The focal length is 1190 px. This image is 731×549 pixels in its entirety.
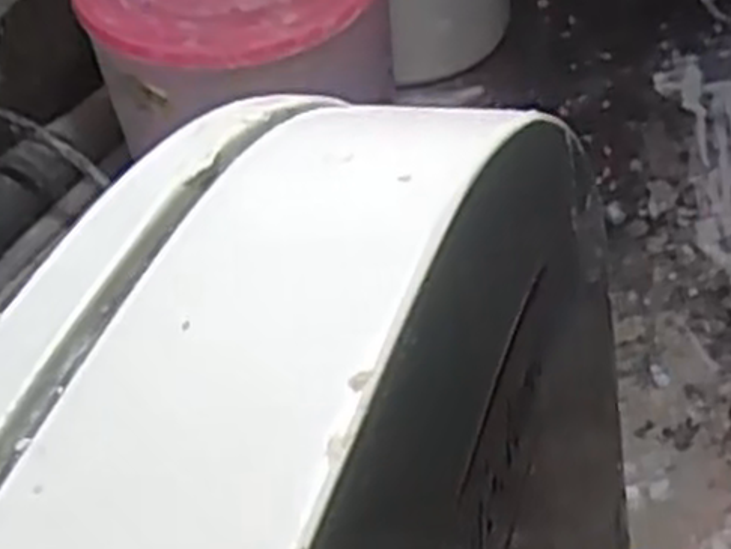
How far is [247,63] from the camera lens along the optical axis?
0.559 metres

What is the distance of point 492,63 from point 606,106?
83 mm

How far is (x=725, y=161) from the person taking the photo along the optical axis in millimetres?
688

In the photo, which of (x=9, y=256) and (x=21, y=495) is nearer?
(x=21, y=495)

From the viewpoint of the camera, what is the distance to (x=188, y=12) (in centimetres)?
57.9

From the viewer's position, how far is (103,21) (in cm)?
58.2

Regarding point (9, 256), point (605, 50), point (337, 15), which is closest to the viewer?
point (337, 15)

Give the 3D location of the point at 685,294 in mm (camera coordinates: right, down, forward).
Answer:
(171, 11, 625)

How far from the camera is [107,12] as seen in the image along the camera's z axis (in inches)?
22.99

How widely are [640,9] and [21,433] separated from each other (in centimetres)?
72.2

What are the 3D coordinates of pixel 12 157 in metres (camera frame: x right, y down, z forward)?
(-0.195, -0.066, 0.686)

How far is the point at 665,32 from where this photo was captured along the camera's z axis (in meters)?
0.776

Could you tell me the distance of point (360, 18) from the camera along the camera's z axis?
0.577 meters

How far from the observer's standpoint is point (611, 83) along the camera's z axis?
0.744 meters

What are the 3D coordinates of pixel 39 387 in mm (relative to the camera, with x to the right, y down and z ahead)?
(-37, 13, 140)

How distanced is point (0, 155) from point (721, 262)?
0.402m

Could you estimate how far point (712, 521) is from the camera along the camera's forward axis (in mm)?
530

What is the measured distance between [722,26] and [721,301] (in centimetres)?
24.2

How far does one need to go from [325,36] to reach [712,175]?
256 mm

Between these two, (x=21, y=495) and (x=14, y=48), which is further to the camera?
(x=14, y=48)

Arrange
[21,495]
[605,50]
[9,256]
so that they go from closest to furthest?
1. [21,495]
2. [9,256]
3. [605,50]

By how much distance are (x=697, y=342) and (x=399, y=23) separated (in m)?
0.268
